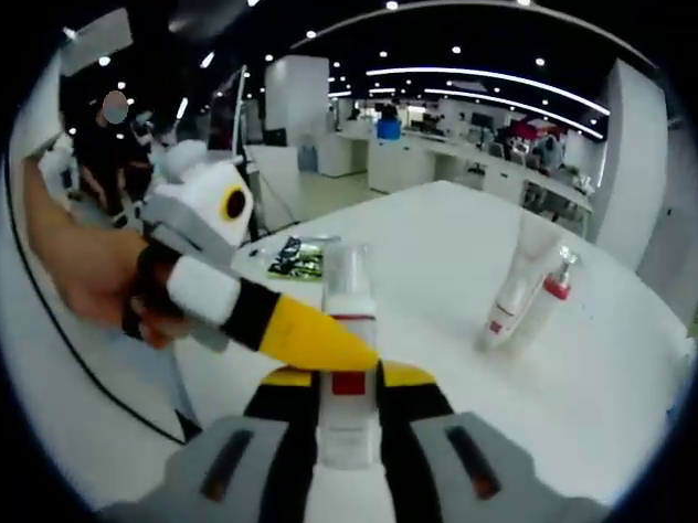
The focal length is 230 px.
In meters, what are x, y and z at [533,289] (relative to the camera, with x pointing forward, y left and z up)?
(0.209, -0.220, -0.034)

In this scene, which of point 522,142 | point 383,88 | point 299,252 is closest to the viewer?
point 299,252

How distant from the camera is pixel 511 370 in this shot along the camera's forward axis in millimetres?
231

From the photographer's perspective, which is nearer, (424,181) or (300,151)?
(424,181)

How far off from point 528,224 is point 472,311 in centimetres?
17.7

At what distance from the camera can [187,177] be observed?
11.9cm

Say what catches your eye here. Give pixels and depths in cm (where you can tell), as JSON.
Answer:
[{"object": "red collar", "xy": [556, 292]}, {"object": "white table", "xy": [591, 395]}, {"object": "white tube", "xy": [511, 291], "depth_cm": 21.5}, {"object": "dark printed packet", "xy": [295, 257], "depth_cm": 45.0}]

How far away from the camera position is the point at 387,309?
34.0 centimetres

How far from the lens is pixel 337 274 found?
0.12 meters

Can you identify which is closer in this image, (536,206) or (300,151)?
(536,206)

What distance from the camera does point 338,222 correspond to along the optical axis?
1.931 feet

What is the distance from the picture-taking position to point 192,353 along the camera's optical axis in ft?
0.83

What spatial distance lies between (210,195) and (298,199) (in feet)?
6.84

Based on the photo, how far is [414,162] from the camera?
242.3 centimetres

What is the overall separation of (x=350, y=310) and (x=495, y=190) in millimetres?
2362

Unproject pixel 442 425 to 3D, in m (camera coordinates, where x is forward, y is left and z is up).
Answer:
(0.050, -0.027, -0.047)

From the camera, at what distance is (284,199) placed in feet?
6.55

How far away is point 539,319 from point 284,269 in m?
0.41
